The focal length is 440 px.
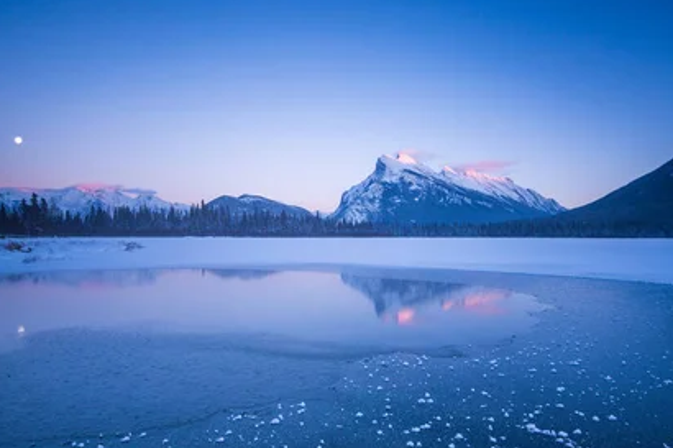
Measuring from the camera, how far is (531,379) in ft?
36.1

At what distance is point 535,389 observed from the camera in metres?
10.3

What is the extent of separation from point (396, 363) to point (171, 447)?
6.83m

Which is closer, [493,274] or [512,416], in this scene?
[512,416]

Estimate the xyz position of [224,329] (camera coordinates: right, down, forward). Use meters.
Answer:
(-4.35, 4.20, 16.95)

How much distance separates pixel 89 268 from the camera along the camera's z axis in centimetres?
4332

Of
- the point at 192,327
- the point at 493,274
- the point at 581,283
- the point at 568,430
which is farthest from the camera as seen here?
the point at 493,274

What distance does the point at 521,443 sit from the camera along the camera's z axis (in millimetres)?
7717

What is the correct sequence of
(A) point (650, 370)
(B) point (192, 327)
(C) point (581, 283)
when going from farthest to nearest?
(C) point (581, 283), (B) point (192, 327), (A) point (650, 370)

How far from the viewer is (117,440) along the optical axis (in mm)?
8109

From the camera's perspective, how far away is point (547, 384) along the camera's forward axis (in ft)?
34.9

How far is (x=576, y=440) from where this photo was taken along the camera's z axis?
25.6ft

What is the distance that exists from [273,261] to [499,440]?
46958 millimetres

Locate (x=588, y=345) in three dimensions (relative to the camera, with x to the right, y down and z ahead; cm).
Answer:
(858, 418, 1418)

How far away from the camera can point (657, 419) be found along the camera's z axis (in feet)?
28.2

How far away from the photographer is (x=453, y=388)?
34.6 ft

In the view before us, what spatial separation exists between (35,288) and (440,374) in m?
28.4

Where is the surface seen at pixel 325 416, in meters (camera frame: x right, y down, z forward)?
(-0.21, 4.20, 9.16)

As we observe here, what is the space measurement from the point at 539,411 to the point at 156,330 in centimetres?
1365

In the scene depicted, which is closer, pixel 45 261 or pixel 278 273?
pixel 278 273

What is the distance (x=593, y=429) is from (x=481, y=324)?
9.32 m

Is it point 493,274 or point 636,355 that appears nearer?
point 636,355

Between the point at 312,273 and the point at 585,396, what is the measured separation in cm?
3091
